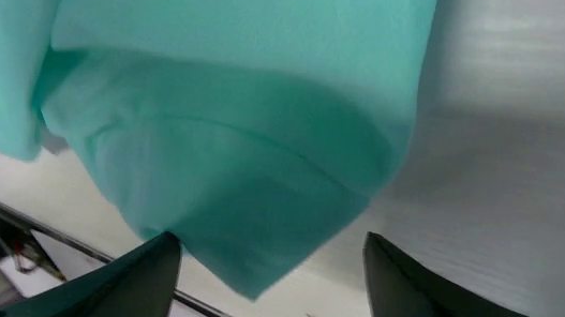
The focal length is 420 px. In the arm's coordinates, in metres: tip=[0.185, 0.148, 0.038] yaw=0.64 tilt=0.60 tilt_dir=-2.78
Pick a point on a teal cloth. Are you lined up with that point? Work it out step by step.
Teal cloth: at (228, 80)
Spot straight below the gripper: (272, 241)
Gap right in the picture ≈ -0.026 m
Gap up in the picture ≈ 0.048 m
Picture right, in the arm's axes = (cos(yaw), sin(yaw)) = (cos(0.64), sin(0.64)) = (0.802, 0.597)
Picture up, in the arm's axes = (-sin(yaw), cos(yaw)) = (-0.597, 0.802)
Move = gap right × picture right + gap up × picture up = -0.026 × (0.802, 0.597) + 0.048 × (-0.597, 0.802) = (-0.050, 0.023) m
Target = tip + move = (0.185, 0.148) + (-0.050, 0.023) = (0.135, 0.171) m
Length of the move = √((-0.050)² + 0.023²) = 0.055 m
Lined up (within 0.02 m)? 0.055 ≥ 0.02, so no
